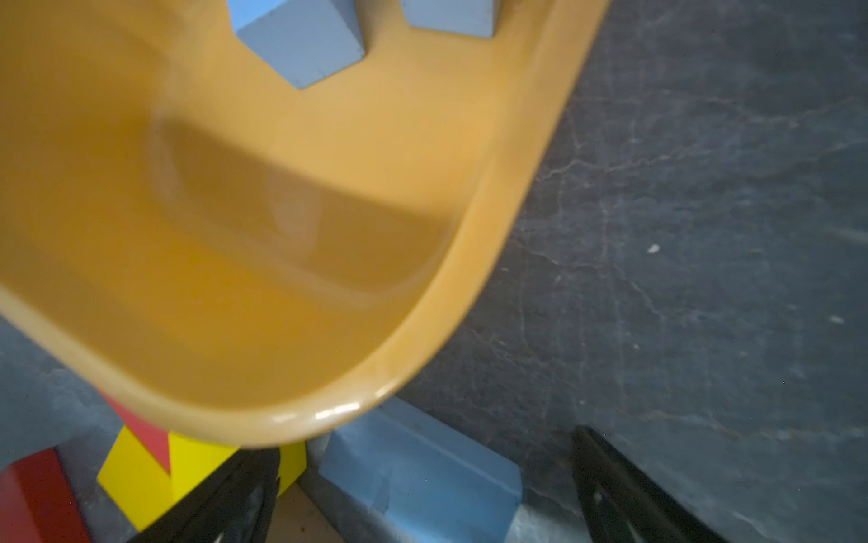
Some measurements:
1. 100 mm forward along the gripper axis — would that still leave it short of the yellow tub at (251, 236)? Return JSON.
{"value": false}
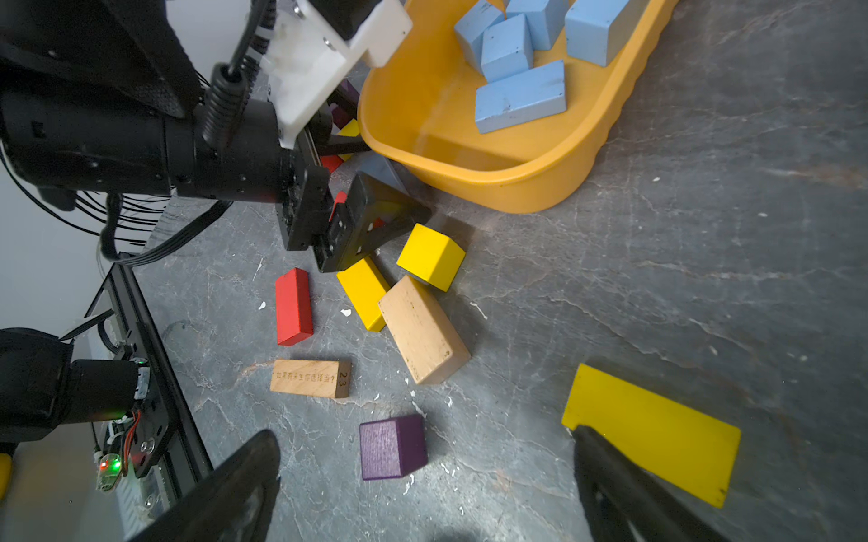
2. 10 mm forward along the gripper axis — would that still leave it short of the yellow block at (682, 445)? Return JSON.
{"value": true}
